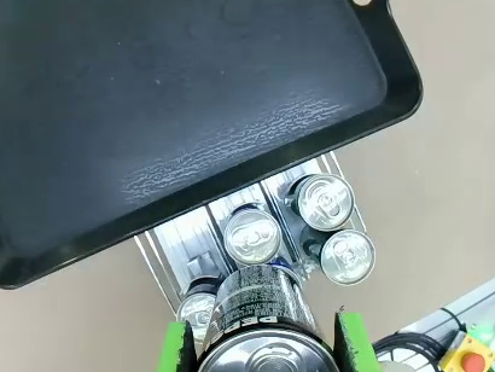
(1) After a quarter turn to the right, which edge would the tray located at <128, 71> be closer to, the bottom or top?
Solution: top
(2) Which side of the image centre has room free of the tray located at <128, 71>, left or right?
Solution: right
